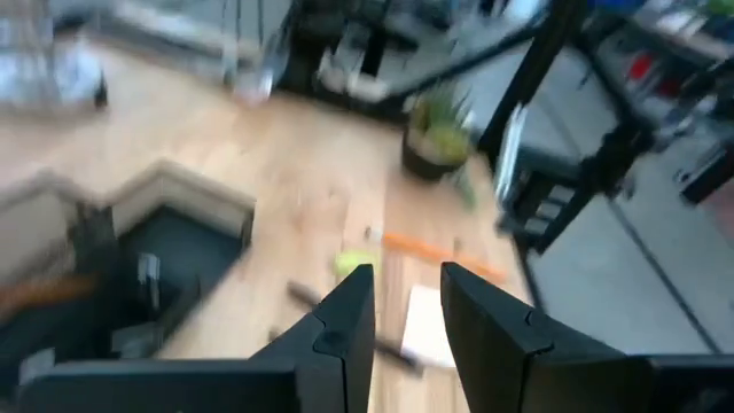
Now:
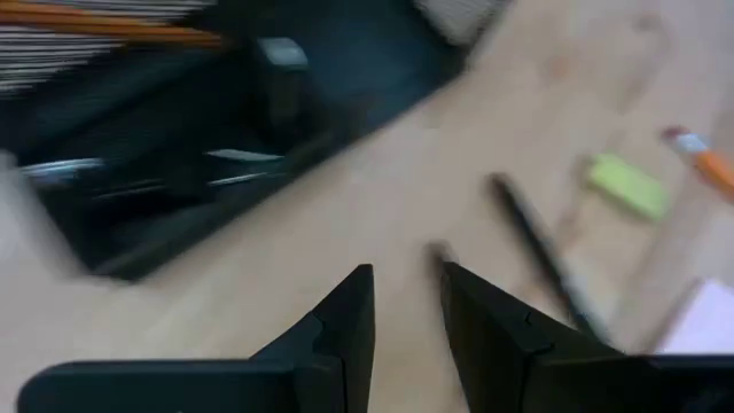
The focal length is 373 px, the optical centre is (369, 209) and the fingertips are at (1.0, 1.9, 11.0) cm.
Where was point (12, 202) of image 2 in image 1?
out of view
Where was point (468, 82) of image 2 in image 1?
[253, 249]
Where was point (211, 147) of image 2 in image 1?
[111, 331]
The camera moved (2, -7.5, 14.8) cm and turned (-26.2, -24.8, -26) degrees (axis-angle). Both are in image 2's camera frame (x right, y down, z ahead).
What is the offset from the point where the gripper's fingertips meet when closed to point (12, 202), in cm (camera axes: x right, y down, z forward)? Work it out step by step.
In image 1: out of view, so can't triangulate
Estimated depth ≈ 15.8 cm
Right of the camera ≈ -15.4 cm
Down from the camera ≈ -0.3 cm
Offset = (right, down, depth) − fingertips = (-15.4, -0.3, 15.8) − (1.0, 1.9, 11.0) = (-16.4, -2.2, 4.8) cm
If I closed now, would that point be between the fingertips? no
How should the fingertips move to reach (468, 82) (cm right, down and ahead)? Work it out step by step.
In image 1: (253, 249)
Lens distortion: small
Without the rotation = (253, 249) rotated by (26.2, 24.8, 26) degrees = (448, 57)
Shift in y = 57 − 82 = -25 px
Pixels from centre = 57 − 209 = -152 px
Depth = (focal length × move down − pixels from centre × move ahead) ÷ shift = (373 × (-7.5) − (-152) × 14.8) ÷ (-25) = (-2797.5 − (-2249.6)) ÷ (-25) = -547.9 ÷ (-25) = 21.9 cm
Right of the camera = (x − centre x) × depth ÷ focal length = (468 − 369) × 21.9 ÷ 373 = 5.8 cm
Down from the camera = (y − centre y) × depth ÷ focal length = (82 − 209) × 21.9 ÷ 373 = -7.5 cm
Offset = (right, down, depth) − fingertips = (5.8, -7.5, 21.9) − (1.0, 1.9, 11.0) = (4.8, -9.4, 10.9) cm
If I closed now, would that point be between the fingertips? no
